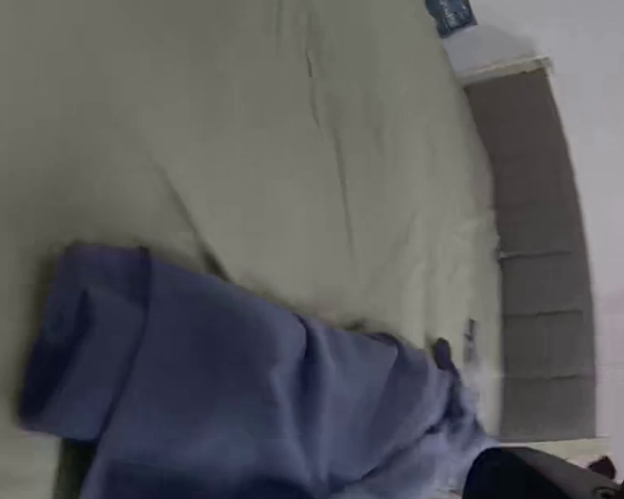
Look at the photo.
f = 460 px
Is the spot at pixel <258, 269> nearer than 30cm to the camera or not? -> yes
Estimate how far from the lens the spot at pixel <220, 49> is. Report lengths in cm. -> approximately 19.8cm
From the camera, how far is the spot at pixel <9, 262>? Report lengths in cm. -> approximately 10.0cm
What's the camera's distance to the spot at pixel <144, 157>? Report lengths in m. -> approximately 0.149m
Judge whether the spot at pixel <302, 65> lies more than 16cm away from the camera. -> yes
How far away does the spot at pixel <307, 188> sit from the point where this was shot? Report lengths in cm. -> approximately 27.0cm
